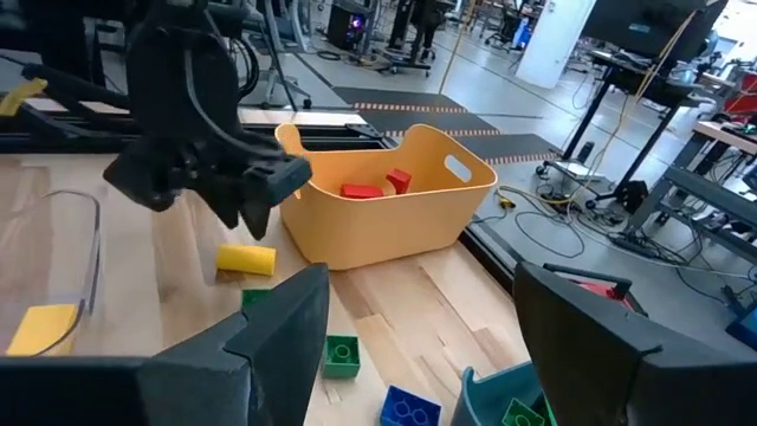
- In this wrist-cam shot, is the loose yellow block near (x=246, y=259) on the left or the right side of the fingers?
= left
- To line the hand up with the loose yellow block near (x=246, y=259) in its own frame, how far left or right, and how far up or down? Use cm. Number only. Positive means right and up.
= [-15.8, -13.4]
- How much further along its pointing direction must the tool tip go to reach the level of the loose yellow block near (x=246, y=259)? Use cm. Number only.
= 27.2
